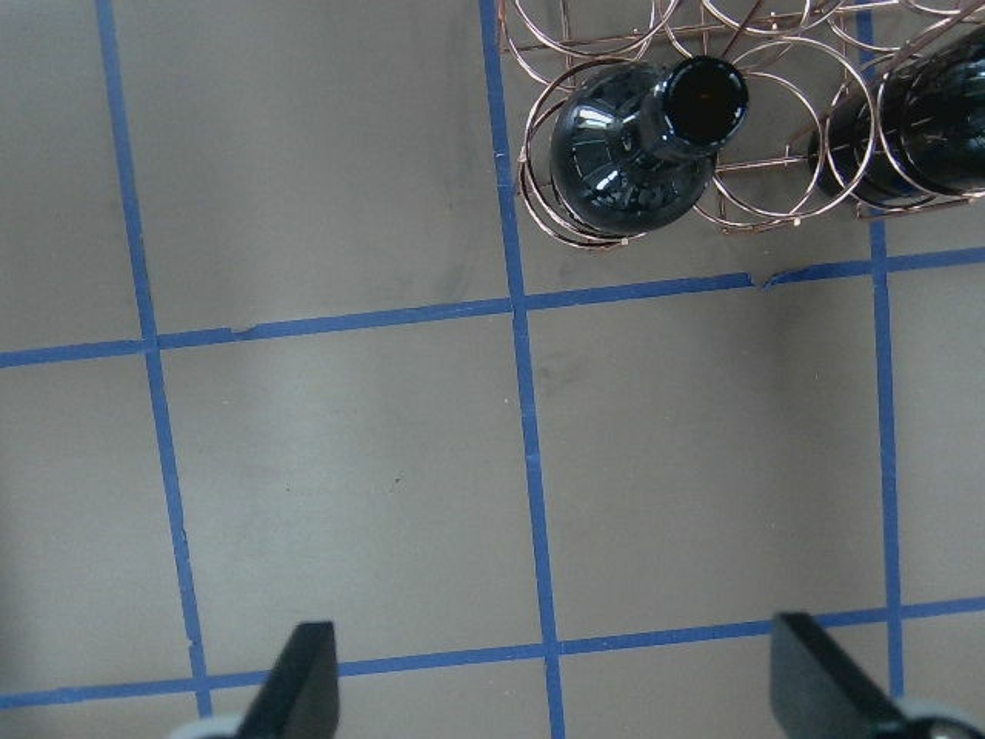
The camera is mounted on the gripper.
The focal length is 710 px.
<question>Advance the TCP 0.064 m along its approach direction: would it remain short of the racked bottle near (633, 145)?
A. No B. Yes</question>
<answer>B</answer>
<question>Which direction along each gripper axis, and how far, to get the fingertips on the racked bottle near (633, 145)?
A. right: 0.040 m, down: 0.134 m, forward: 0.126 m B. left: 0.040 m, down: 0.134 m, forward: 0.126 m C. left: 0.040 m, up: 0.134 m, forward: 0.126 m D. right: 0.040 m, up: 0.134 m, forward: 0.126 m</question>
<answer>D</answer>
